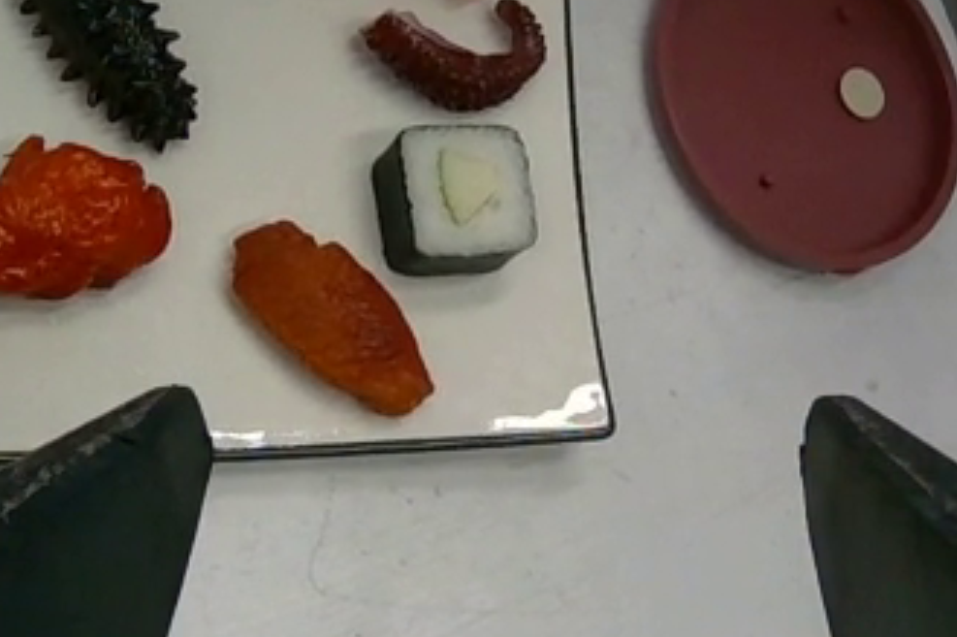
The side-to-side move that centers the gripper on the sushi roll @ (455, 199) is 0.8 inches left.
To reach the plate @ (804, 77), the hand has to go right.
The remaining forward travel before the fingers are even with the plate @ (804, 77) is 10.7 inches.
